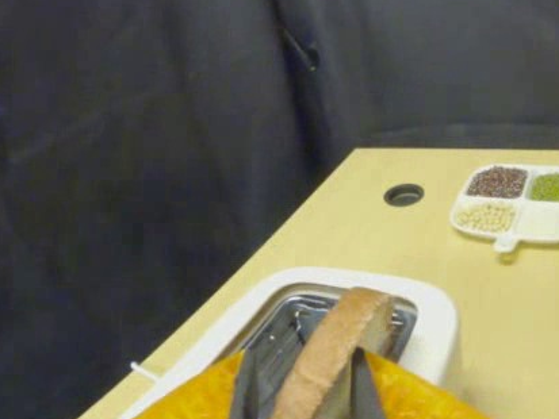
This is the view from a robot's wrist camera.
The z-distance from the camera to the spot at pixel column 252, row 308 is 25.5 centimeters.
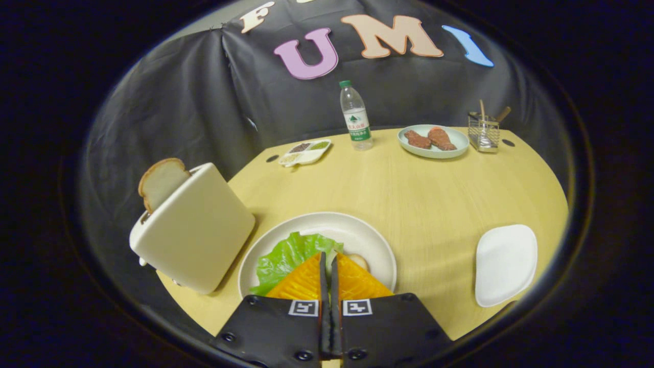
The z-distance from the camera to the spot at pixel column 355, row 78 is 58.5 centimeters.
